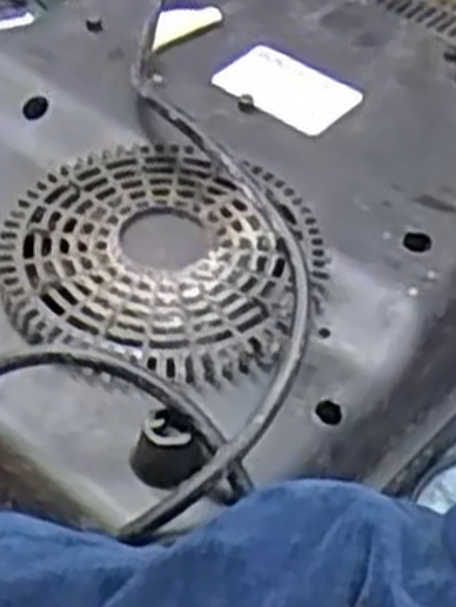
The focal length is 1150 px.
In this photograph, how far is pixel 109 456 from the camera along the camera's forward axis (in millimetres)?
364

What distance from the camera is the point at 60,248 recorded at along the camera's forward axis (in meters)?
0.42

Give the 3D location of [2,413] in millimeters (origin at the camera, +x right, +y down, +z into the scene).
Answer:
(-75, 36, 376)

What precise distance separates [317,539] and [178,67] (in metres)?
0.29

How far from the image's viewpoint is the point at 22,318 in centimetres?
39.3

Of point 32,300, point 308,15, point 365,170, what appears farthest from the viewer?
point 308,15

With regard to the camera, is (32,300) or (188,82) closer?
(32,300)

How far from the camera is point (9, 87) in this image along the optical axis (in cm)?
48.9

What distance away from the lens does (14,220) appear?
1.403 feet

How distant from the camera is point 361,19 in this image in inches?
21.06

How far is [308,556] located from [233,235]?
0.19 m

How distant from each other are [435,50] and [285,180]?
114mm

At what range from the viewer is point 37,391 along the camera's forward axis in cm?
38.1

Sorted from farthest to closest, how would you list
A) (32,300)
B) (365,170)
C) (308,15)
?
(308,15) → (365,170) → (32,300)

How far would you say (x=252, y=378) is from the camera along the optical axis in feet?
1.28

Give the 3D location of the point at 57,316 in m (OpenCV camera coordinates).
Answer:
(-0.058, 0.005, 0.389)

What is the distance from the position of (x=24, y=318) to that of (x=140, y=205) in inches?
2.76

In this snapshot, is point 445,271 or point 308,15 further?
point 308,15

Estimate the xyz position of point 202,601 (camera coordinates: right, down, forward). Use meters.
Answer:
(-0.006, 0.065, 0.247)

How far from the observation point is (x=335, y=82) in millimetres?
500

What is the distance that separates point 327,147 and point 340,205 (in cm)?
3.9

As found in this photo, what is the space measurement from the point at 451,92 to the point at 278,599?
0.31 metres
